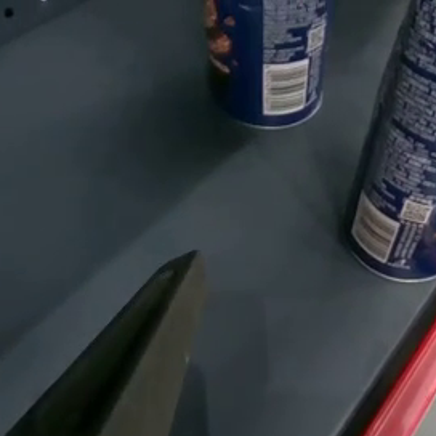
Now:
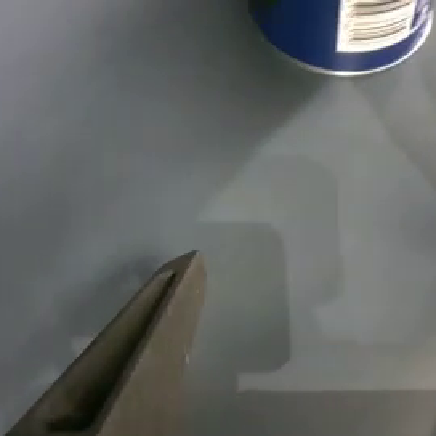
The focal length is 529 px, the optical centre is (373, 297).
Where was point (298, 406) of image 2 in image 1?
[231, 331]
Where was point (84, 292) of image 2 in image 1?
[103, 274]
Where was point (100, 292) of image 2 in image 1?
[112, 274]
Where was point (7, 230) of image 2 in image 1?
[56, 241]
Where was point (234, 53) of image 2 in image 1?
[194, 144]
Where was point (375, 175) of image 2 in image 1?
[280, 209]
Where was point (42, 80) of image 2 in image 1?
[76, 161]
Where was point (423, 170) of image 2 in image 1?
[309, 206]
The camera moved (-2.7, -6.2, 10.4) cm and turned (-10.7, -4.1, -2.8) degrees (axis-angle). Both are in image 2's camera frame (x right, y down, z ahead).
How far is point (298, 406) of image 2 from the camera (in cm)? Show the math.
Same point in image 1: (231, 331)
Lens distortion: small
Corrected for the turn = (231, 331) rotated by (10.7, 4.1, 2.8) degrees = (271, 226)
Parallax in y = 226 - 406 = -180 px
Pixels from centre = 226 - 297 = -71 px
Depth = (focal length × move down - pixels from centre × move ahead) / parallax = (529 × (-6.2) - (-71) × 10.4) / (-180) = (-3279.8 - (-738.4)) / (-180) = -2541.4 / (-180) = 14.1 cm
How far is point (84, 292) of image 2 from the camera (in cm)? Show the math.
Same point in image 1: (103, 274)
Lens distortion: small
Corrected for the turn = (103, 274) rotated by (10.7, 4.1, 2.8) degrees = (146, 163)
Parallax in y = 163 - 292 = -129 px
Pixels from centre = 163 - 297 = -134 px
Depth = (focal length × move down - pixels from centre × move ahead) / parallax = (529 × (-6.2) - (-134) × 10.4) / (-129) = (-3279.8 - (-1393.6)) / (-129) = -1886.2 / (-129) = 14.6 cm
